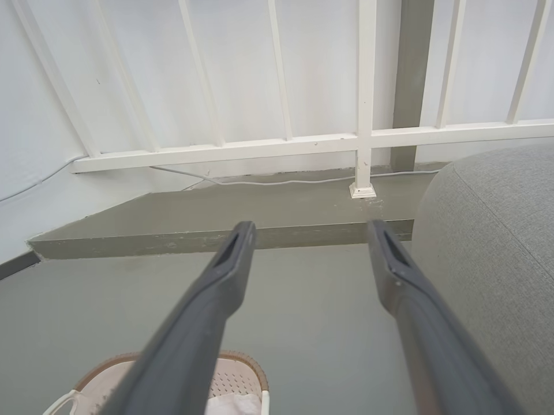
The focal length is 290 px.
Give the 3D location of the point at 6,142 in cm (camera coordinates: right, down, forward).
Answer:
(-71.4, -17.3, 77.9)

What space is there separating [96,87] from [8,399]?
779 millimetres

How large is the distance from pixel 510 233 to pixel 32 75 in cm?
107.2

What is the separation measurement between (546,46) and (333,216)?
68.8 centimetres

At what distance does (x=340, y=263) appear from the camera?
2.364 feet

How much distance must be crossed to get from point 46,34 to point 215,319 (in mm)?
987

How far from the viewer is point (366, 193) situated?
2.723 ft

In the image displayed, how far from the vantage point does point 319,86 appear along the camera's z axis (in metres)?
0.912

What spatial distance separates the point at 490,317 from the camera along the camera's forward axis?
0.289 meters

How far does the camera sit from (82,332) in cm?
67.2

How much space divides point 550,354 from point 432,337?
10.79 inches

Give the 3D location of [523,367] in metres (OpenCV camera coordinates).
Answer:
(0.232, 0.152, 0.242)

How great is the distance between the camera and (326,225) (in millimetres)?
750

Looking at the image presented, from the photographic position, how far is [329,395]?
1.541 ft

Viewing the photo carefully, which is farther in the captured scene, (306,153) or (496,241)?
(306,153)

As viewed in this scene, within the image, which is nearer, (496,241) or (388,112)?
(496,241)

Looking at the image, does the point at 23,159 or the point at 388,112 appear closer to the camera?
the point at 23,159

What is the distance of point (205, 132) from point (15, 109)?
50.7cm

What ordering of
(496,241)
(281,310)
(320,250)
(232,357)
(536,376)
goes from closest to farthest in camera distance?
(536,376), (496,241), (232,357), (281,310), (320,250)

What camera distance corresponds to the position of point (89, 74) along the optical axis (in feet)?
2.720

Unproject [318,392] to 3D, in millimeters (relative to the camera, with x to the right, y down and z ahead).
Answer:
(71, 316, 477)

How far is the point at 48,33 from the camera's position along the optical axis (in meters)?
0.737

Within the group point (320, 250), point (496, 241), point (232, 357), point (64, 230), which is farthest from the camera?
point (64, 230)
